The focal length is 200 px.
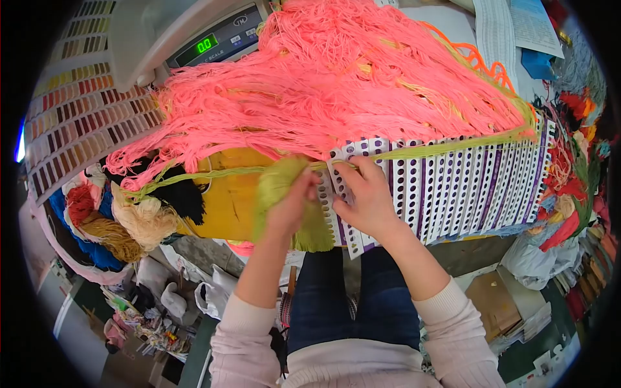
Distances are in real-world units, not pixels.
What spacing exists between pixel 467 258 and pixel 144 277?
2.84m

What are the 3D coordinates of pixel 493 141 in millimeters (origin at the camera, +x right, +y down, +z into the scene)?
(277, -79, 226)

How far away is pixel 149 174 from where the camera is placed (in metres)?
0.26

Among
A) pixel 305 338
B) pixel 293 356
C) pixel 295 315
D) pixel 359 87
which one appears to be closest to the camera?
pixel 359 87

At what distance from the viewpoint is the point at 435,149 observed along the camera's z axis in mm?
245

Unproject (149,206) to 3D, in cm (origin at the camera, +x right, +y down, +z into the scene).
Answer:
(-36.9, 3.6, 30.7)

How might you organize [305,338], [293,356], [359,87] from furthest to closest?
1. [305,338]
2. [293,356]
3. [359,87]

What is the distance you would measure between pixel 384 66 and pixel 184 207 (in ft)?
1.45

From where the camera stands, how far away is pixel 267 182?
0.856 feet

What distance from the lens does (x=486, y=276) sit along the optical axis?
1.23 meters

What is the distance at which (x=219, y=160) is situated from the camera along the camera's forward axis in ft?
1.06

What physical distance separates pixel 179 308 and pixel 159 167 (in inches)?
63.32

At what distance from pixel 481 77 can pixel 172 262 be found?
7.476 ft

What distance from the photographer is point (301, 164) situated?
272 mm

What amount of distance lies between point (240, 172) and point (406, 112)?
10.99 inches

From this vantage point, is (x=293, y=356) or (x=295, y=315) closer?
(x=293, y=356)

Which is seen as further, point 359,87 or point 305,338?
point 305,338

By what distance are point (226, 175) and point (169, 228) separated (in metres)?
0.23

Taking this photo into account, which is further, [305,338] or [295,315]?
[295,315]

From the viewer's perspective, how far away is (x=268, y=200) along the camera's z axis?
0.26 metres

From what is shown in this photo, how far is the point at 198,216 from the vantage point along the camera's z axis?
1.225ft

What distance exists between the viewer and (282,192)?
25.8 centimetres

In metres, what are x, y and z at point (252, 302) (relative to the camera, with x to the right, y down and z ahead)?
(-0.098, 0.159, 0.235)
